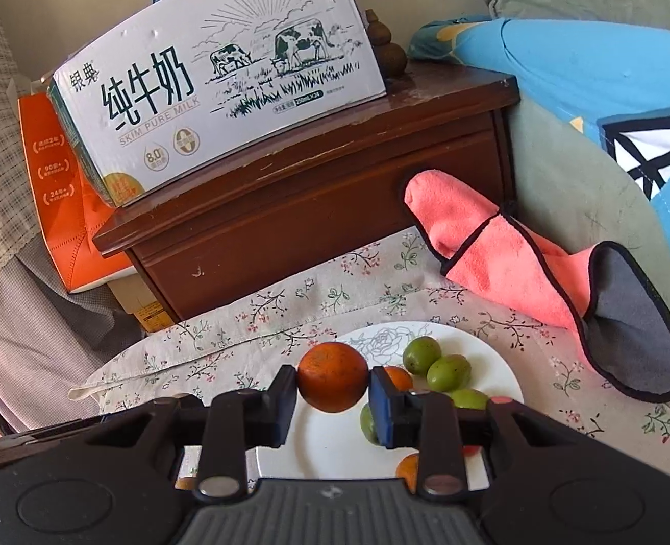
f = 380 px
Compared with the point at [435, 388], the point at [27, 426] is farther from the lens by 220 millimeters.
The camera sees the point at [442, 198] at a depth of 368 millimeters.
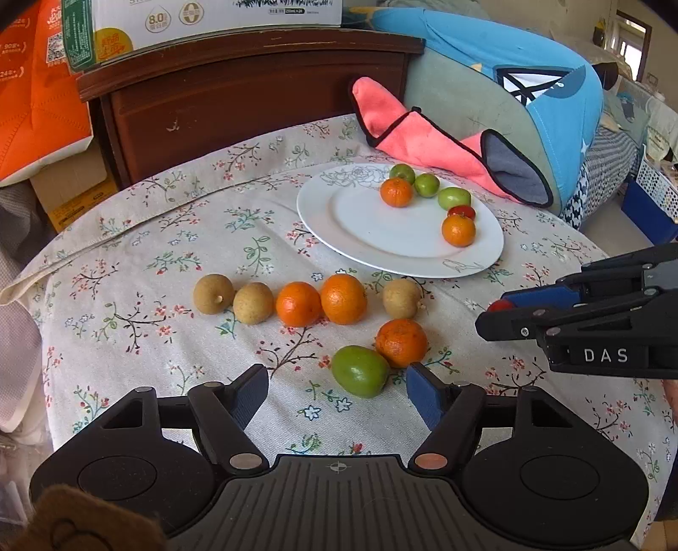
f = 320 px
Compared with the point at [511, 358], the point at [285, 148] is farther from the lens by 166 millimeters.
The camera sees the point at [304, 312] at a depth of 199 millimeters.
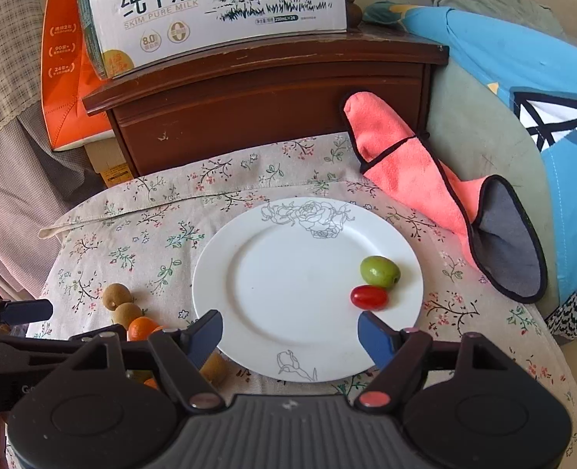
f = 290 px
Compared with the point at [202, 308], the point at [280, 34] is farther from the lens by 95 millimeters.
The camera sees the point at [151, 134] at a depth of 352 millimeters.
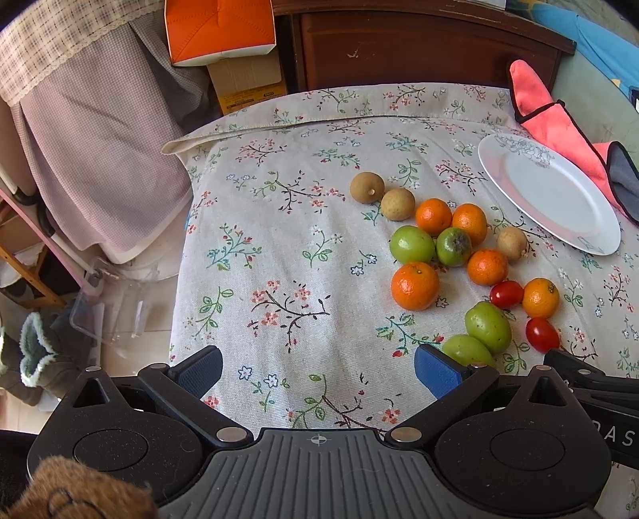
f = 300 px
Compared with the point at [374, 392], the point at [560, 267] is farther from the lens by 31 millimeters.
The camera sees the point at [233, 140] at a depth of 336 millimeters.
